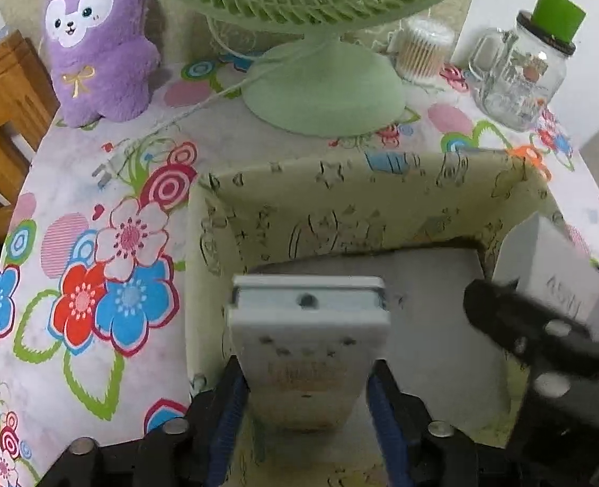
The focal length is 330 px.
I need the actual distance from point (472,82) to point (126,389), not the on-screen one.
19.9 inches.
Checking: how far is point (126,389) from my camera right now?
7.3 inches.
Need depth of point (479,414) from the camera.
6.8 inches.
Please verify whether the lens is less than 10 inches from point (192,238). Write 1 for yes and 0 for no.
1
